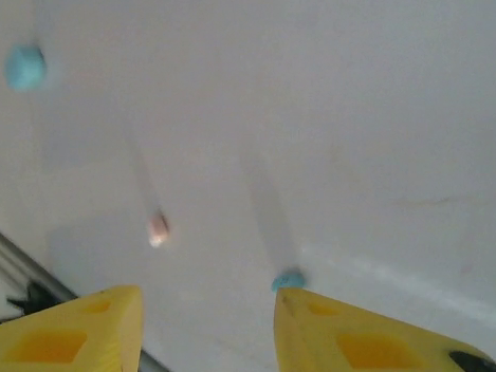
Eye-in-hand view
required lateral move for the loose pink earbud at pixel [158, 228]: Left.
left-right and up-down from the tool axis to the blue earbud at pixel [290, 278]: Right: 5 cm / down: 11 cm.
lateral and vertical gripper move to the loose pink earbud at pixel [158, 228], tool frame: Left: 4 cm / down: 14 cm.
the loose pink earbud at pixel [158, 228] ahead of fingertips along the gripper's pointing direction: 22 cm.
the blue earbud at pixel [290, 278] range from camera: 26 cm.
